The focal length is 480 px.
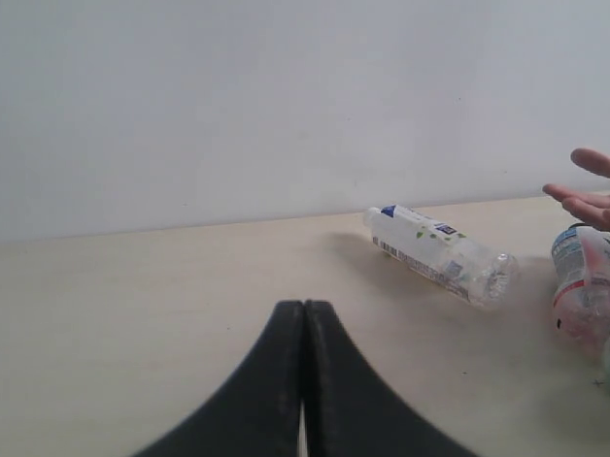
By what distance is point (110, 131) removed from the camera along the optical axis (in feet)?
2.008

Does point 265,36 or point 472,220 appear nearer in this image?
point 265,36

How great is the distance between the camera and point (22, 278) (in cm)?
57.5

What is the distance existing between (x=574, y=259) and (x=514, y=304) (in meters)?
0.075

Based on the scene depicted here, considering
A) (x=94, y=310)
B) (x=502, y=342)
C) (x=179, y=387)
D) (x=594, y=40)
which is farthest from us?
(x=594, y=40)

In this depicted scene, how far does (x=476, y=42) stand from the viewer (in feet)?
2.124

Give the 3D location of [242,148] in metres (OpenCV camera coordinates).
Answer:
(-0.087, -0.110, 0.656)

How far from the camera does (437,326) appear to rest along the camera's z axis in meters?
0.481

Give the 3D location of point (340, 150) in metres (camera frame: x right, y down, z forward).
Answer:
(0.051, -0.112, 0.686)

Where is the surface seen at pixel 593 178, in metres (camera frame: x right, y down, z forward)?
(0.479, -0.084, 0.800)

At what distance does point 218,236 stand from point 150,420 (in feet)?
1.038

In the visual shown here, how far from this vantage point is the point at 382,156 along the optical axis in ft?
2.309

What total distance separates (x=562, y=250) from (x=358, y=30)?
357 millimetres

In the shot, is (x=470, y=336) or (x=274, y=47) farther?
(x=274, y=47)

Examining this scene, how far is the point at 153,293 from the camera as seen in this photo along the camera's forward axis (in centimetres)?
54.2

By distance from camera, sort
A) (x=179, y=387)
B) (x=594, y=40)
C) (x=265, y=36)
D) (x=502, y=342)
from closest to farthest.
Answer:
(x=179, y=387) → (x=502, y=342) → (x=265, y=36) → (x=594, y=40)

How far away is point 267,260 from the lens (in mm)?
602

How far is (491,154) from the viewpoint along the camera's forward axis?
2.429 feet

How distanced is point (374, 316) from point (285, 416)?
0.435 m

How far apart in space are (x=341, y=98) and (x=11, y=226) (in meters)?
0.478

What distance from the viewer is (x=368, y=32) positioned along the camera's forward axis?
612 millimetres

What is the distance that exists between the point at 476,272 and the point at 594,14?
0.453 meters

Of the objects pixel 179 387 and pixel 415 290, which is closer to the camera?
pixel 179 387
